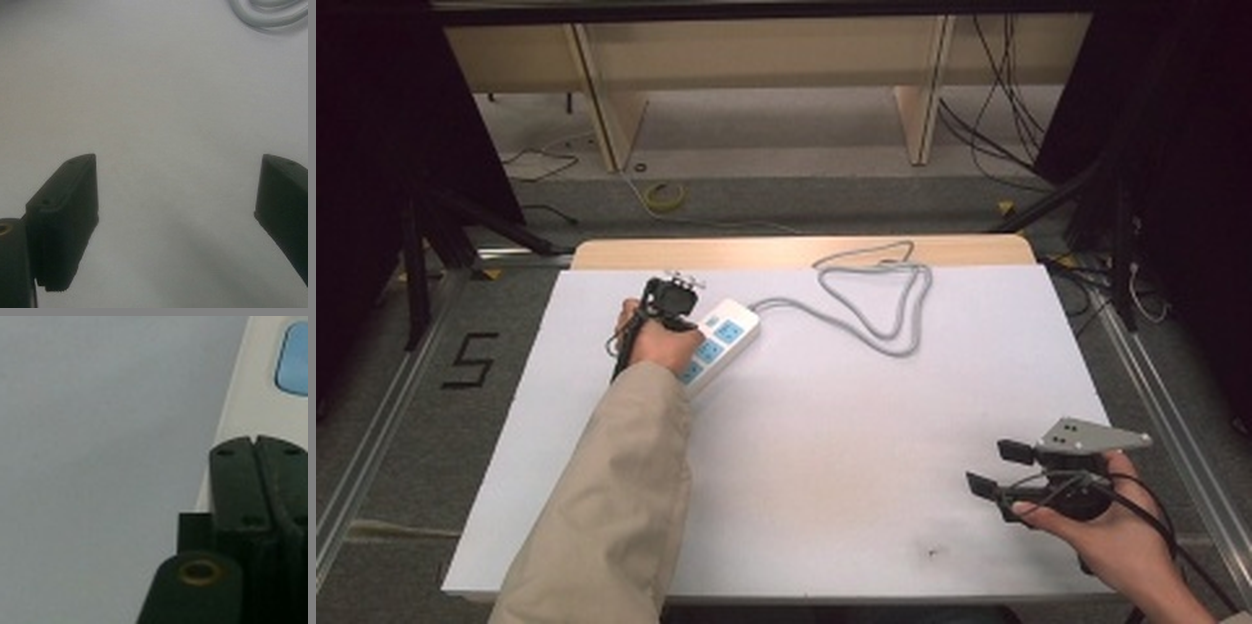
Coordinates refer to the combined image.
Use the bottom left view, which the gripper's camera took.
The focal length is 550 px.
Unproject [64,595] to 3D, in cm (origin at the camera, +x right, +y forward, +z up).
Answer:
(-2.3, 15.2, -3.3)

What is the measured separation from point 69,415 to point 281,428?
0.073 metres

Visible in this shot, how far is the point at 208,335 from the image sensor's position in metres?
0.164

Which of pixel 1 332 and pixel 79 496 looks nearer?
pixel 79 496

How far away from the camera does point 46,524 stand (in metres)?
0.159

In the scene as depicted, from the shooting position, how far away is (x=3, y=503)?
16.5 centimetres

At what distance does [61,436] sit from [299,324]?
7.8 centimetres

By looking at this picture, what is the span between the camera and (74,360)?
0.173m

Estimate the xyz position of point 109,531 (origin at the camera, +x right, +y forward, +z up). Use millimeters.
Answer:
(-12, 154, -17)

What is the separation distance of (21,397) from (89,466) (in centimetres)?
3.3

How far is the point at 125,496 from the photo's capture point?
15.6 centimetres

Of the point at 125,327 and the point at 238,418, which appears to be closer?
the point at 238,418

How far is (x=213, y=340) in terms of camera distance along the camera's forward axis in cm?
16.3

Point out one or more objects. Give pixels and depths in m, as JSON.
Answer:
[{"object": "blue switch", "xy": [306, 357], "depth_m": 0.122}]

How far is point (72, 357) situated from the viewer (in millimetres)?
173

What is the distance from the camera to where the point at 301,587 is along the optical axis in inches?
2.95

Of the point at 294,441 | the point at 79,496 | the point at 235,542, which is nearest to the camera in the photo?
the point at 235,542
